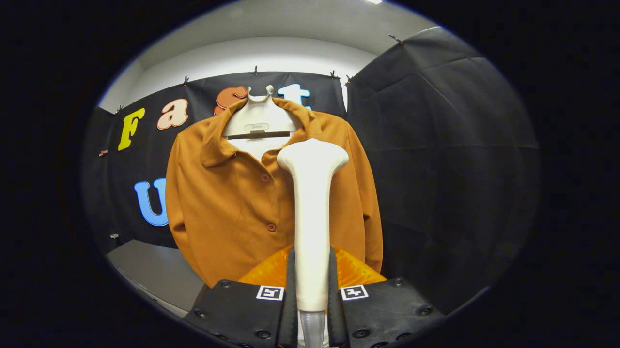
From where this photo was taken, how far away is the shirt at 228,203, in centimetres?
25.4 centimetres
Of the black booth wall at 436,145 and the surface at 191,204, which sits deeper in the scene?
The black booth wall at 436,145
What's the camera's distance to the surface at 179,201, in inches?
9.2 inches
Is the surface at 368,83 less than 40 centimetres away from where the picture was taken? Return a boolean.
False
